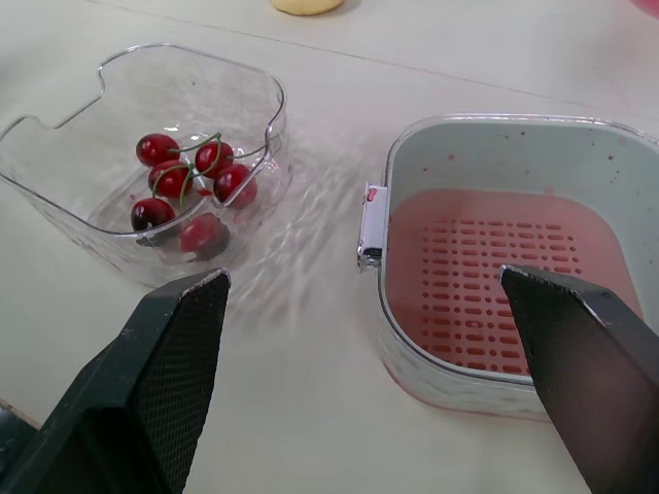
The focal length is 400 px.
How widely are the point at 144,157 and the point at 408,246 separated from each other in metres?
0.205

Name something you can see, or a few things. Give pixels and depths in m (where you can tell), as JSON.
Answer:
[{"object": "basin", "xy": [463, 153], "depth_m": 0.236}, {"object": "pink colander", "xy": [484, 278], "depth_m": 0.233}, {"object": "cherries", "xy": [184, 184], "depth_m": 0.286}, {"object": "clear bowl", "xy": [155, 46]}]

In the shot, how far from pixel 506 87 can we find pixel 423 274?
224mm

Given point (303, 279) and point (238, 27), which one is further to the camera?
point (238, 27)

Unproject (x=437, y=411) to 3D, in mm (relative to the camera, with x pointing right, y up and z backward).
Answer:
(54, -84, -206)

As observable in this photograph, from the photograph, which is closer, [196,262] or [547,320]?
[547,320]

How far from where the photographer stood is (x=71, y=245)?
0.284 metres

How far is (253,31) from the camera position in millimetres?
437

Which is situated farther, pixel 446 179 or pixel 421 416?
pixel 446 179

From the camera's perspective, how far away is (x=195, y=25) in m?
0.452

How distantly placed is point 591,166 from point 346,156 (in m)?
0.161

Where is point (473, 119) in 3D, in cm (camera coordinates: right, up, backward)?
(7.7, 7.0, -22.1)

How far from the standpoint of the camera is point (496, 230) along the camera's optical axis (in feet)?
0.819

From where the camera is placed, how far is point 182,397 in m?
0.069

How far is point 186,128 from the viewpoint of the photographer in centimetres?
33.9

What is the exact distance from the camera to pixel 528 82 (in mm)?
360

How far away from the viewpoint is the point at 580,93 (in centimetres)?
34.8

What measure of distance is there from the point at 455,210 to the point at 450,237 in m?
0.020
